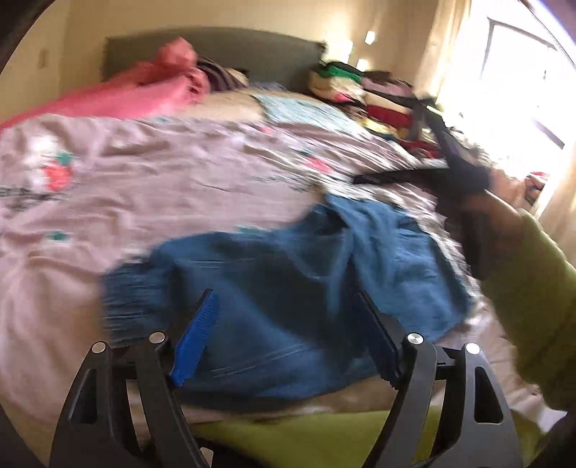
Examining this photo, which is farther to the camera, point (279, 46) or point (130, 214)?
point (279, 46)

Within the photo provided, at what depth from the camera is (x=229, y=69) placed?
56.66 inches

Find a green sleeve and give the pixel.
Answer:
(533, 288)

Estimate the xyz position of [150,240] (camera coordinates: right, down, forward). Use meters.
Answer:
(-0.164, 0.004, 0.233)

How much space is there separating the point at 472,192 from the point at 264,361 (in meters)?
0.237

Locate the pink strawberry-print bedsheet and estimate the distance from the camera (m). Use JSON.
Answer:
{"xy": [144, 187], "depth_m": 0.291}

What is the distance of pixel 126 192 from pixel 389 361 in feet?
1.221

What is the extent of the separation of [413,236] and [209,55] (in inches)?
81.86

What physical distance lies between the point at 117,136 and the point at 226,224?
0.378 metres

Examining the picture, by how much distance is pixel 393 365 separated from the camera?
0.205 ft

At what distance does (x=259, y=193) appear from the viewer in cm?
33.9

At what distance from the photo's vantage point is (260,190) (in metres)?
0.346

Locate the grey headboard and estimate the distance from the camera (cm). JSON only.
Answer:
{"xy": [252, 50], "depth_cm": 143.2}

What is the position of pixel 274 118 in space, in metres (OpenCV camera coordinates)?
(-0.045, -0.463, 0.778)

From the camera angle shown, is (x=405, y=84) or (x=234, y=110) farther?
(x=405, y=84)

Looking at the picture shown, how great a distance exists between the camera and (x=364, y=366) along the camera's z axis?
0.169 metres

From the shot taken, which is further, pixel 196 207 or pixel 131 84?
pixel 131 84

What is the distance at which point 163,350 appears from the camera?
0.064m

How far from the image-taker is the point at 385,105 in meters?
1.524

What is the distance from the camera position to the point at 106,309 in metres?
0.149
